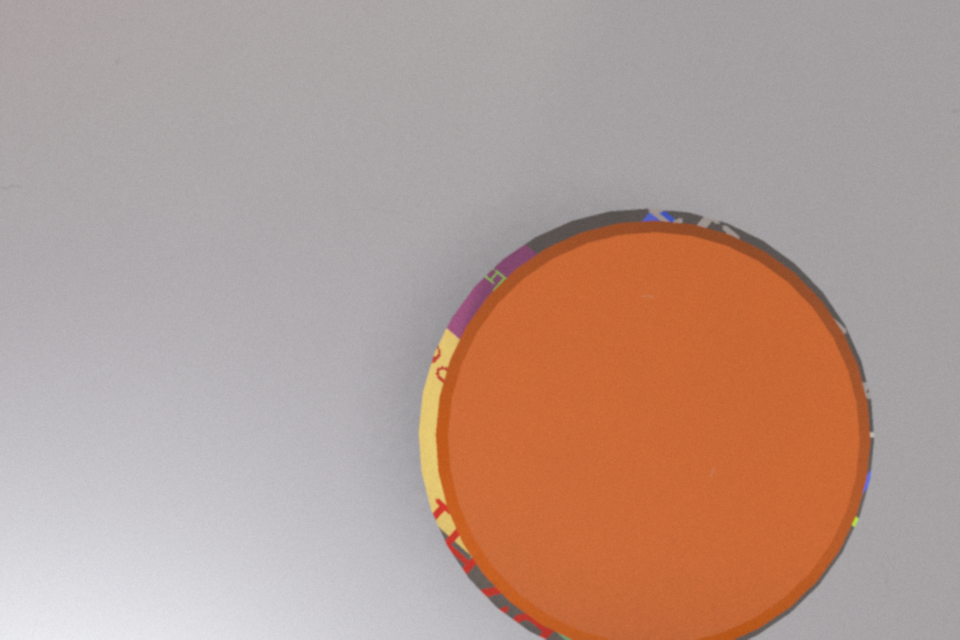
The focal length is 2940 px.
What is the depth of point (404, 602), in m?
0.60
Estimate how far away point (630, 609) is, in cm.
46.8
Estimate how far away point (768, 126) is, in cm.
59.9
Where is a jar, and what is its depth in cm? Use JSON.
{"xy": [646, 431], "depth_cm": 46.9}
